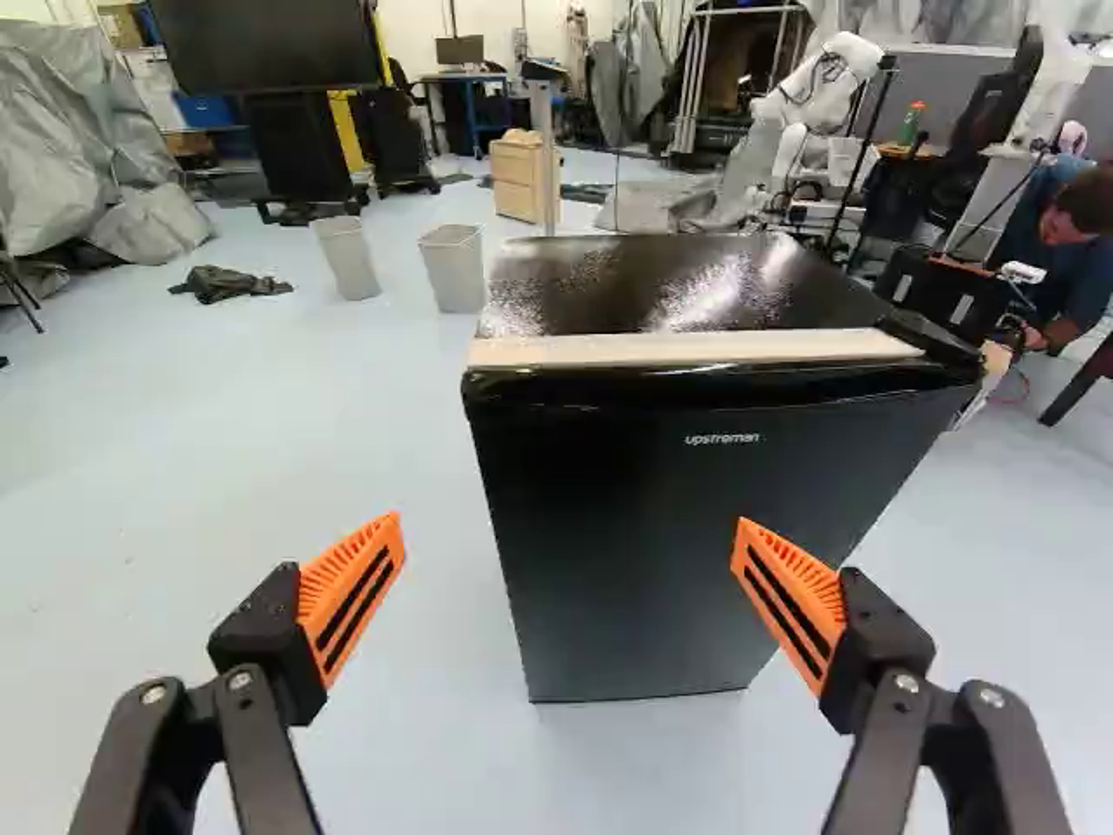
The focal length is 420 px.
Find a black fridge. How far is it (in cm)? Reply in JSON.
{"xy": [666, 387], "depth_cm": 37.5}
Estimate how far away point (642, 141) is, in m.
7.078
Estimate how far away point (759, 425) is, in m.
0.393
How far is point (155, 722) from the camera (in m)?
0.094
